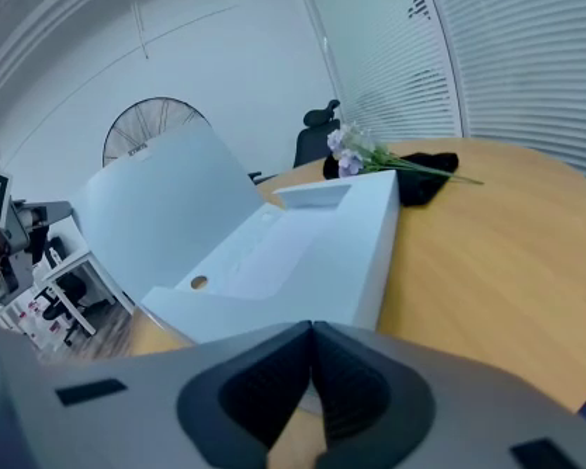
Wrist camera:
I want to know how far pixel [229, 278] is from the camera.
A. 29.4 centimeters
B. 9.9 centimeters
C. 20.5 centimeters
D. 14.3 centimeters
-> A.
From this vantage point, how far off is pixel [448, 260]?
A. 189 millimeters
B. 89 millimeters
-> A.
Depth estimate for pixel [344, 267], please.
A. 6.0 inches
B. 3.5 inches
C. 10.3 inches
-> A.
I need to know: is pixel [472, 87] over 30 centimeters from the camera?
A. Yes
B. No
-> A.
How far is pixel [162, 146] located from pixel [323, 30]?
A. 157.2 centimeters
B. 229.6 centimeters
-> A.
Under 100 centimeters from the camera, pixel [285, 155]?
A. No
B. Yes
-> A.
